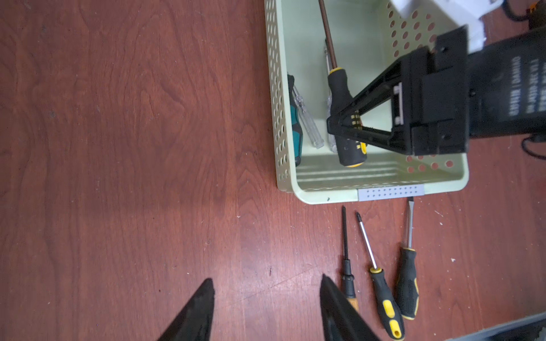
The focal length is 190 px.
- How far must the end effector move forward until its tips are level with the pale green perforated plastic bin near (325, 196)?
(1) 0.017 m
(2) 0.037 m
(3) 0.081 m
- (3)
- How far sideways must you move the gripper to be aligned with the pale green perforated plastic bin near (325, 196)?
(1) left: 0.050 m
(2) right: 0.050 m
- (2)
